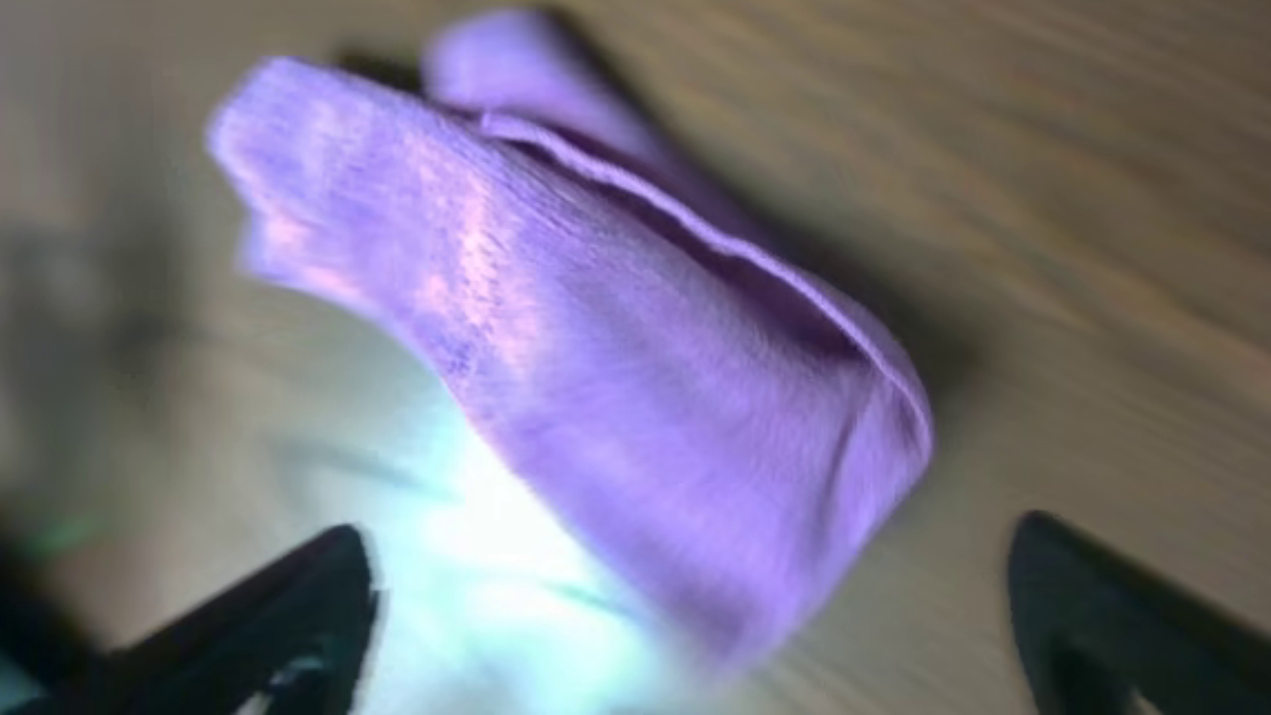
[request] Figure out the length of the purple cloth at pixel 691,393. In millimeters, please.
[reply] 276 mm.
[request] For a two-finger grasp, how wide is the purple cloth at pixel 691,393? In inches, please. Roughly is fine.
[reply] 5 in.
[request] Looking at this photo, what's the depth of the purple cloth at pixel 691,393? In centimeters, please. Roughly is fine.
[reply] 25 cm.
